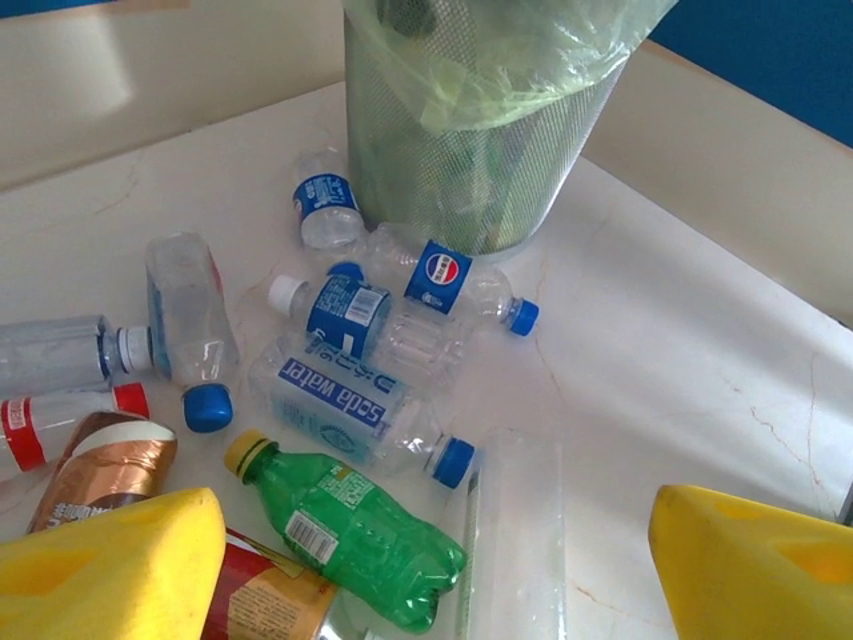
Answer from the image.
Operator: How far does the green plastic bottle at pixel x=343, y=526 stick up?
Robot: 0.060m
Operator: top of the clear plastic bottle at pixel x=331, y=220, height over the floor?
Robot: 0.058m
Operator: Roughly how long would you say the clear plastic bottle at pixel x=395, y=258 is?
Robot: 0.160m
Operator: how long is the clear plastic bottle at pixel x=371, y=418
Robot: 0.161m
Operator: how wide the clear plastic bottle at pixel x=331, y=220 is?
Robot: 0.051m
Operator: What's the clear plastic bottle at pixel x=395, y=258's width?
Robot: 0.050m
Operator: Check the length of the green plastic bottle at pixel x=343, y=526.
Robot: 0.156m
